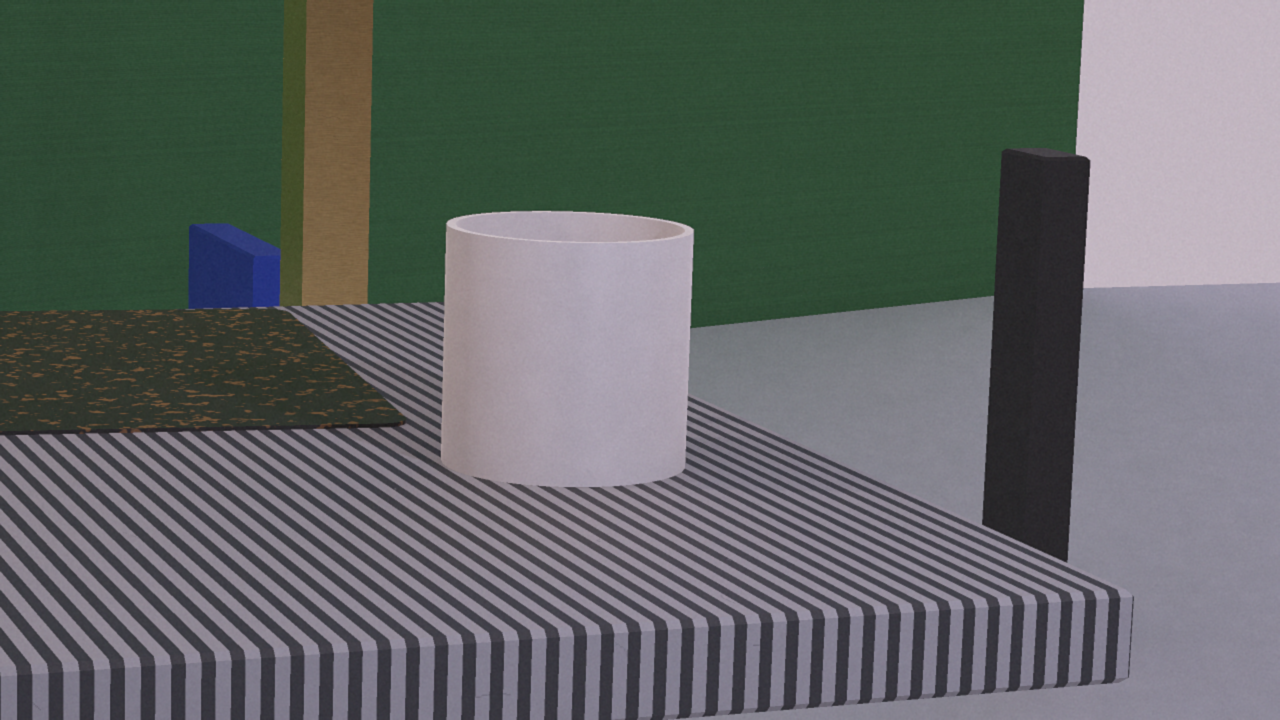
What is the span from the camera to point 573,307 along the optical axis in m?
1.04

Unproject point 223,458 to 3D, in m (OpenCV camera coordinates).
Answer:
(-0.142, 0.033, 1.078)

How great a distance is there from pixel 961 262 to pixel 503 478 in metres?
5.34

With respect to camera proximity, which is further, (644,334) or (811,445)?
(811,445)

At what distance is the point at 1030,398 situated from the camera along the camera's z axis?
3.55m

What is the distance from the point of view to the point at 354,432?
1.13 m

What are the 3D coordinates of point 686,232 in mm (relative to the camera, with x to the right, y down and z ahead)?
(16, -43, 1073)

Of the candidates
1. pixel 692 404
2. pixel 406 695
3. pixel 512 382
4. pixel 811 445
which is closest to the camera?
pixel 406 695

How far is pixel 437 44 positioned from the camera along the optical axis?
5.39 meters

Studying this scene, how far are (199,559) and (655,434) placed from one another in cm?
19.0

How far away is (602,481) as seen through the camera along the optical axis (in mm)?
1053

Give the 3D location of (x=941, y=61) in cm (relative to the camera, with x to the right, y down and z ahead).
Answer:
(59.1, -58.6, 622.3)

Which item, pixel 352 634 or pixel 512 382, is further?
pixel 512 382

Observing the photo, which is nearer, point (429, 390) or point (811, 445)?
point (429, 390)

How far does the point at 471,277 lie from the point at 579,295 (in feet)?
0.13

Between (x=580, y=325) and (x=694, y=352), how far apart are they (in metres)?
4.57

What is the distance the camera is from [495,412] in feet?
3.46

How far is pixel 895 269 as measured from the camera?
20.417 ft

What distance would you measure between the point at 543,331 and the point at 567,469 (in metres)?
0.05

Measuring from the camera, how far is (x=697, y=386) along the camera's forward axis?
207.58 inches

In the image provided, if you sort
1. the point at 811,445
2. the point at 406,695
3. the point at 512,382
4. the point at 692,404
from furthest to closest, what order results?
the point at 811,445, the point at 692,404, the point at 512,382, the point at 406,695

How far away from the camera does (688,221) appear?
19.150 ft

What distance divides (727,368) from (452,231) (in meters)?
4.40
